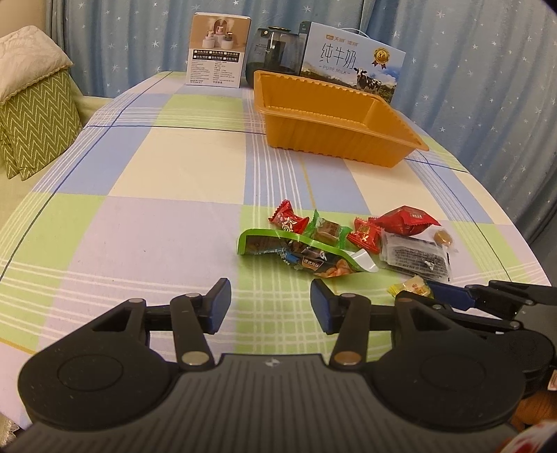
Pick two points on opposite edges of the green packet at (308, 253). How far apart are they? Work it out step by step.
True size ≈ 2.6 cm
Edges: (304, 270), (312, 239)
Size in the image = √((312 − 304)² + (270 − 239)²) = 32 px
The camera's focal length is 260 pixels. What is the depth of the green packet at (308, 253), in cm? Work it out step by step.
Depth = focal length × true size / size in the image = 260 × 2.6 / 32 = 21.1 cm
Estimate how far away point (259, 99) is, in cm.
32.5
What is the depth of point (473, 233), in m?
0.31
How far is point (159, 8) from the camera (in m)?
0.69
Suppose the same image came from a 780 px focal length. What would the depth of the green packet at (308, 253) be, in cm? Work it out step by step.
Depth = focal length × true size / size in the image = 780 × 2.6 / 32 = 63.4 cm
